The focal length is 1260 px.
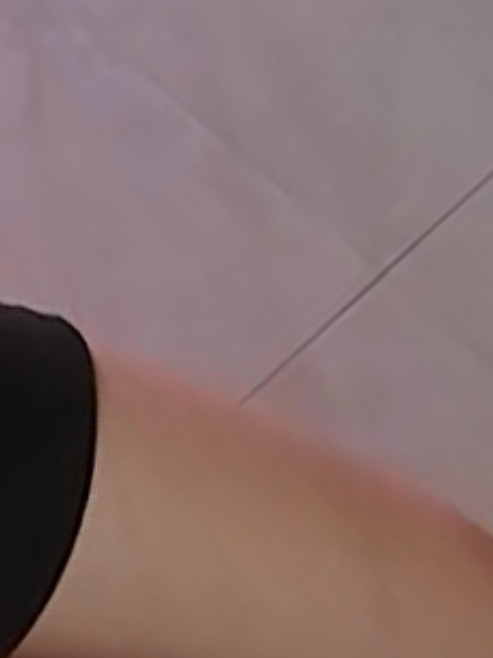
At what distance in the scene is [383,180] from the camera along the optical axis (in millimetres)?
1341

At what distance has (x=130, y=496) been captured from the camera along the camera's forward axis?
0.46 metres

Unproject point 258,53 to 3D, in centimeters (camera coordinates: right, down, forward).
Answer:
(1.5, -34.4, 155.2)

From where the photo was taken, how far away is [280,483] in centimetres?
47.4

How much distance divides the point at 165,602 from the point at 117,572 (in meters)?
0.02

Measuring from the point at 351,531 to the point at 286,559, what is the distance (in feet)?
0.10

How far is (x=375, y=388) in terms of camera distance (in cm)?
114.3

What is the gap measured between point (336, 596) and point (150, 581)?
0.07 meters

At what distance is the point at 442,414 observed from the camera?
1128mm

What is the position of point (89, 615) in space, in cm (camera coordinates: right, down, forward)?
(-5.6, 10.1, 45.1)

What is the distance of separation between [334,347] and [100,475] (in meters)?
0.71

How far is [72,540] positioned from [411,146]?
103.1cm

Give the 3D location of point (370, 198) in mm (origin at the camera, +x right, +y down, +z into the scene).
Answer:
(130, -138, 1329)

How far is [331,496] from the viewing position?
483 mm

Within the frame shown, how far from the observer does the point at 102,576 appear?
45.0 cm

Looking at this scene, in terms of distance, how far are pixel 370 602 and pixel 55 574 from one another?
11.8cm

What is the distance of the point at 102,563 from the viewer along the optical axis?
17.72 inches

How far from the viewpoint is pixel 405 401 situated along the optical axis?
1.14 m
